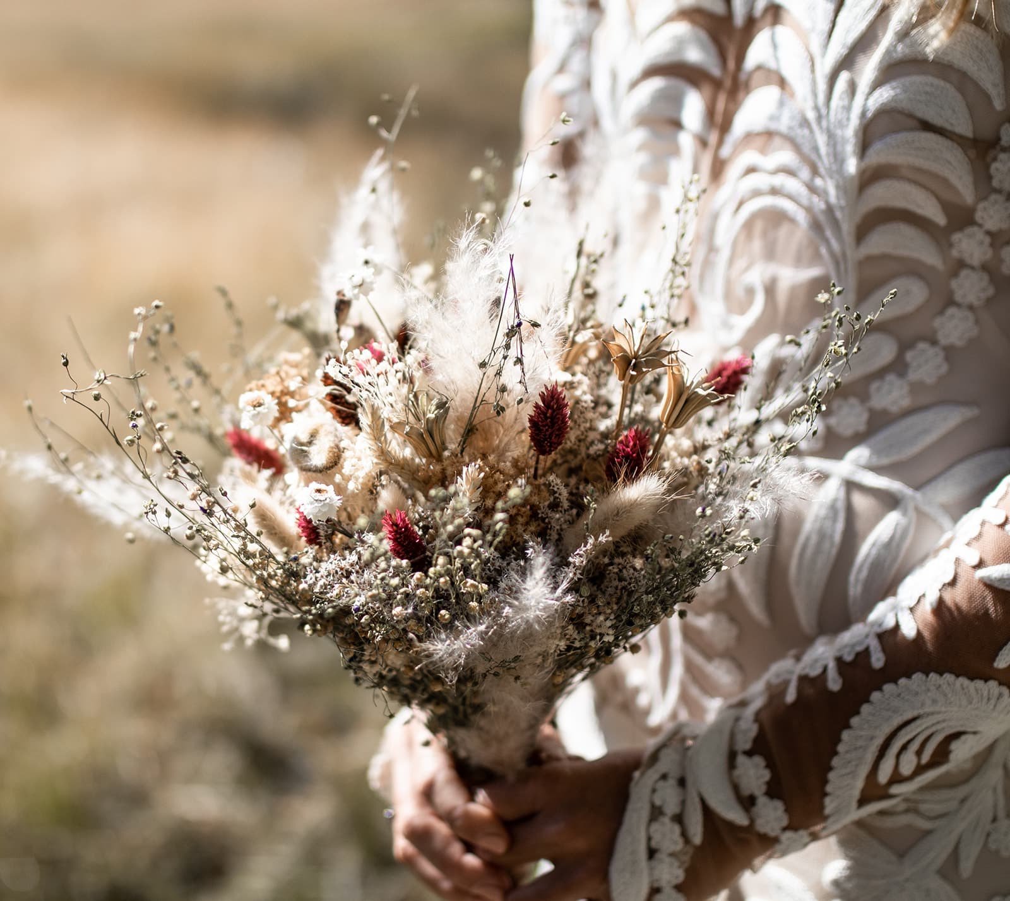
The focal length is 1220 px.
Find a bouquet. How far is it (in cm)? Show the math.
Position in the image: (461, 458)
Edges: (60, 482), (812, 427)
Size in pixels = √((812 - 60)² + (482 - 427)²) = 754 px
Actual size ≈ 32.4 cm
Distance = focal length · actual size / size in pixels = 1220 · 32.4 / 754 = 52.4 cm
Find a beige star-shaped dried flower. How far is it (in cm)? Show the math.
Position in the image: (636, 353)
Edges: (607, 349), (669, 354)
Size in pixels = √((669 - 607)² + (354 - 349)²) = 62 px
Actual size ≈ 2.5 cm
Distance = focal length · actual size / size in pixels = 1220 · 2.5 / 62 = 49.2 cm
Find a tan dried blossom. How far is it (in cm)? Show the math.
Position in the image: (287, 384)
Edges: (278, 421), (304, 351)
Size in pixels = √((304 - 278)² + (421 - 351)²) = 75 px
Actual size ≈ 3.5 cm
Distance = focal length · actual size / size in pixels = 1220 · 3.5 / 75 = 56.9 cm
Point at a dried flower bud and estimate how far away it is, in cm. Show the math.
Position in the image: (548, 420)
Edges: (543, 455), (555, 382)
Size in pixels = √((555 - 543)² + (455 - 382)²) = 74 px
Actual size ≈ 3.0 cm
Distance = focal length · actual size / size in pixels = 1220 · 3.0 / 74 = 49.5 cm
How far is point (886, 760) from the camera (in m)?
0.574
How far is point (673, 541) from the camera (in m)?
0.521
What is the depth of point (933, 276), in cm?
58.7
